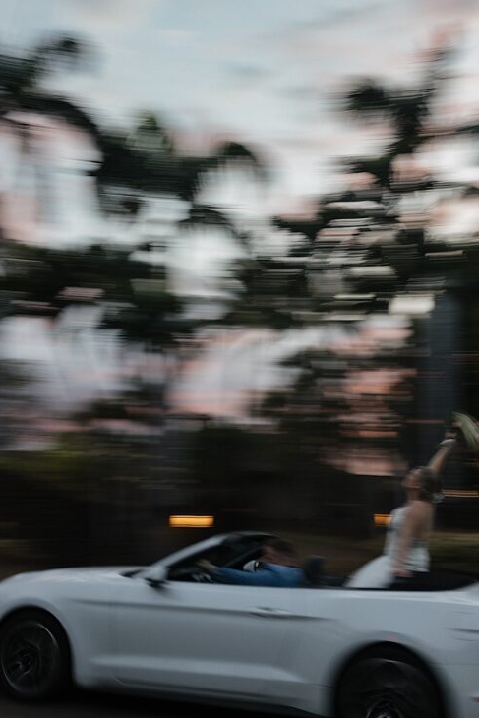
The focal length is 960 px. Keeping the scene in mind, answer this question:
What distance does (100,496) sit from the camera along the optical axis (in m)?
16.0

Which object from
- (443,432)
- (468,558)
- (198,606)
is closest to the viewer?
(198,606)

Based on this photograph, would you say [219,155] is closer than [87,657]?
No

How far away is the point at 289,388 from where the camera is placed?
54.6ft

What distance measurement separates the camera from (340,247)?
17506 millimetres

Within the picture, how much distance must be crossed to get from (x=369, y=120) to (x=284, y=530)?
7854 mm

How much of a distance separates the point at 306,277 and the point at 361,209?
1771 mm

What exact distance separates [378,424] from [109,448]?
14.8 feet

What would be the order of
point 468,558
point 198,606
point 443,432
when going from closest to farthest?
1. point 198,606
2. point 468,558
3. point 443,432

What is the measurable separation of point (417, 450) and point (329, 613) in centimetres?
1033

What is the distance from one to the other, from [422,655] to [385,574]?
0.66 metres

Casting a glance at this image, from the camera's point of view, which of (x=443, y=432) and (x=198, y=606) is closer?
(x=198, y=606)

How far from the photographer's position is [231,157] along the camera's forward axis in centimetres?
1823

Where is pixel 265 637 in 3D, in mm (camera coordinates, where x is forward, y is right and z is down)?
(5829, 155, 1698)

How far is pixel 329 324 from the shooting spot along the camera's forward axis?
1689cm

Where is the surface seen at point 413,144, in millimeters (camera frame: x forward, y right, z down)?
(18057, 3268, -4032)

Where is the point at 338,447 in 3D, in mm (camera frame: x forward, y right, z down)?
(16695, 1730, 1533)

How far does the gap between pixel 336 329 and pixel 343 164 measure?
3230mm

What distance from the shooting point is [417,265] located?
17.4 m

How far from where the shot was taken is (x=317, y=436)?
16.7 meters

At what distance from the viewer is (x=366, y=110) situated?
18.3 m

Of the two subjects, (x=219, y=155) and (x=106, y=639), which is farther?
(x=219, y=155)

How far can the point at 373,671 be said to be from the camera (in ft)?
18.1
